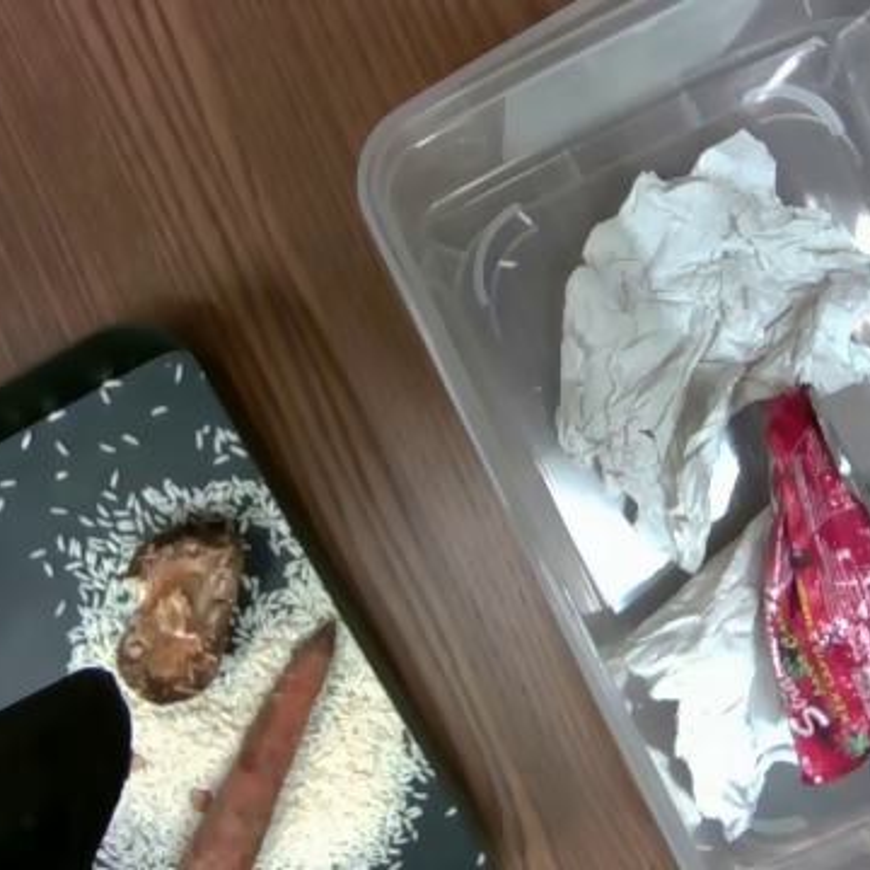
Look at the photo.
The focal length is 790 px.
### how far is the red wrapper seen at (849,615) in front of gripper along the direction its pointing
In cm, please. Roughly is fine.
15

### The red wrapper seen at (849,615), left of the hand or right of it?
right

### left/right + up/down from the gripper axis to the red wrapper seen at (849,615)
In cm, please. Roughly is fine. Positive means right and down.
[12, 10]

